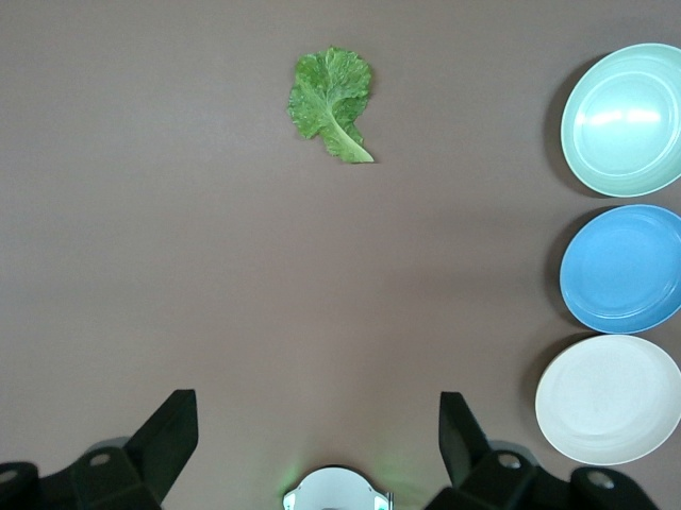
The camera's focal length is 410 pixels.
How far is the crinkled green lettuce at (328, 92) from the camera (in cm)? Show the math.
True size ~ 14.1 cm
Edge pixels: (328, 49), (330, 153)
Apparent size = sqrt((330 - 328)**2 + (153 - 49)**2) = 104 px
Distance from the camera = focal length * true size / apparent size = 410 * 14.1 / 104 = 55.6 cm
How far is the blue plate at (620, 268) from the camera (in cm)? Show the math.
True size ~ 19.5 cm
Edge pixels: (620, 207), (620, 333)
Apparent size = 333 - 207 = 126 px
Distance from the camera = focal length * true size / apparent size = 410 * 19.5 / 126 = 63.5 cm
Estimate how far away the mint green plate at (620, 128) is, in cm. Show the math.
True size ~ 19.4 cm
Edge pixels: (620, 49), (620, 196)
Apparent size = 196 - 49 = 147 px
Distance from the camera = focal length * true size / apparent size = 410 * 19.4 / 147 = 54.1 cm
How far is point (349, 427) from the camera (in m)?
0.714
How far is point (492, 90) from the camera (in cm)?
57.6
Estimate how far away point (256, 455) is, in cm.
73.7
